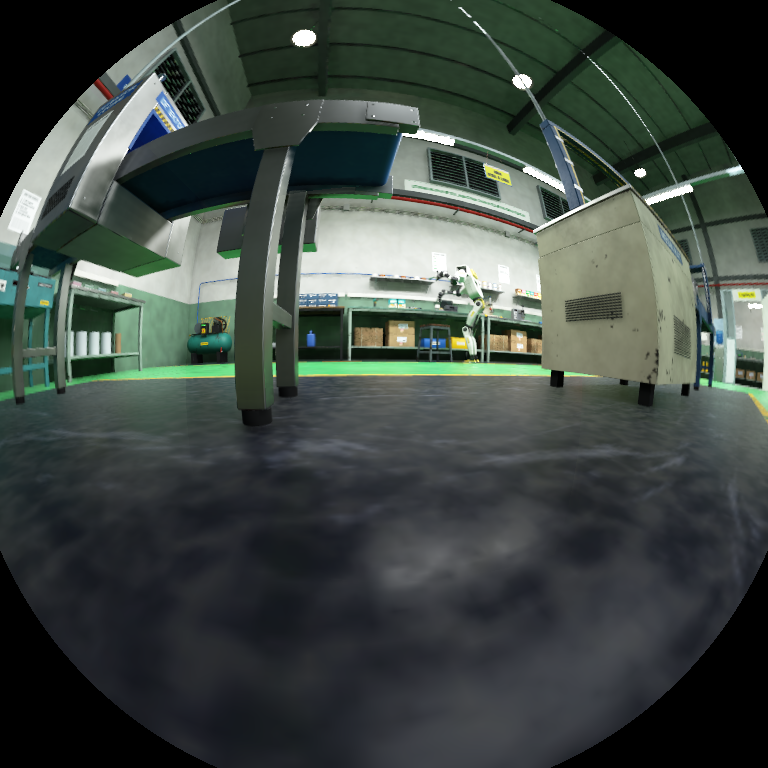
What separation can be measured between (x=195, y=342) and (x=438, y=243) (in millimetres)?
4997

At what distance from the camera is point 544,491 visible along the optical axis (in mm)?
202

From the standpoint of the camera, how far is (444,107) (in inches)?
156.74

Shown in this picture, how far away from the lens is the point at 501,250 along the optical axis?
477.9 centimetres

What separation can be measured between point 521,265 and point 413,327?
3417 mm

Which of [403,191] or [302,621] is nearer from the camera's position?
[302,621]

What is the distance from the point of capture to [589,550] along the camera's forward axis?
109 mm

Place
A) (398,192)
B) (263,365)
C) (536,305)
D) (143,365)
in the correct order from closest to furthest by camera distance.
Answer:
(263,365) → (143,365) → (398,192) → (536,305)

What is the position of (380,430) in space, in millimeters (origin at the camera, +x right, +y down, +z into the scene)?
(-6, 79, 421)

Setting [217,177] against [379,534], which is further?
[217,177]

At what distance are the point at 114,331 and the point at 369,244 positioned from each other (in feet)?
14.920

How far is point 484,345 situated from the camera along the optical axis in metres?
4.546

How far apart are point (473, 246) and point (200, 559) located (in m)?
5.876

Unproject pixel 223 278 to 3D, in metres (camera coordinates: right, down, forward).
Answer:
(-3.125, -2.054, 3.923)

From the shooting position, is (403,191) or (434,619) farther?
(403,191)

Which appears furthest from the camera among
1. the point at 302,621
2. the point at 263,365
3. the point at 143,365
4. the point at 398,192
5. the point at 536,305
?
the point at 536,305

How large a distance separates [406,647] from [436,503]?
139 millimetres

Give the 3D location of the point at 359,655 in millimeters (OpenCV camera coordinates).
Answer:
(-11, 123, 66)

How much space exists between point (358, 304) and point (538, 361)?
4.361m

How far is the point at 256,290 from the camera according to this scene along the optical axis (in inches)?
15.06

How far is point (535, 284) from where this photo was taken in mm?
5028

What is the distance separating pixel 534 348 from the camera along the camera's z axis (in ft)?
14.990

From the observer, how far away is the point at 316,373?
5.024ft
